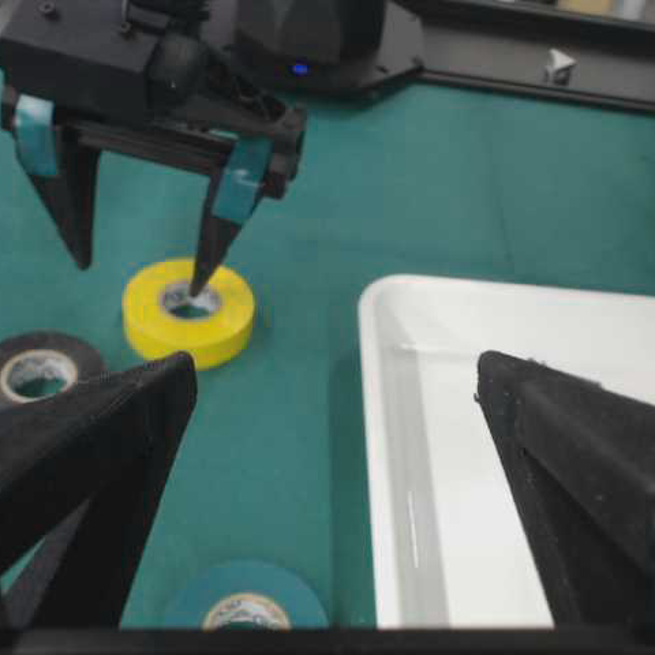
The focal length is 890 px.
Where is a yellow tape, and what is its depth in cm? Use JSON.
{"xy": [184, 330], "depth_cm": 46.8}
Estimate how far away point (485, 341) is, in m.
0.52
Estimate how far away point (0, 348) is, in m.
0.45
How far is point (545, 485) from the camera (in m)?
0.13
